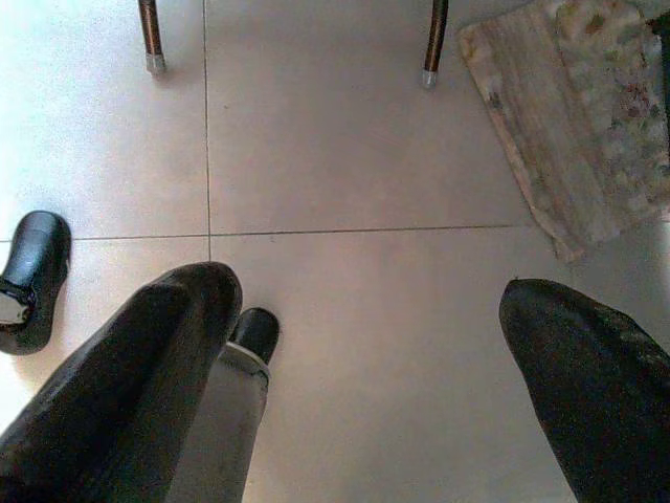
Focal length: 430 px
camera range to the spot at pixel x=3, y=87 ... 59 cm
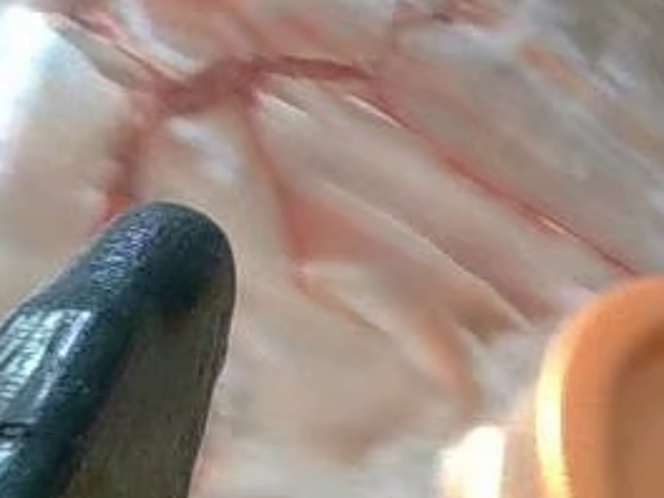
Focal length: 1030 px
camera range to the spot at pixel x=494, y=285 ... 26 cm
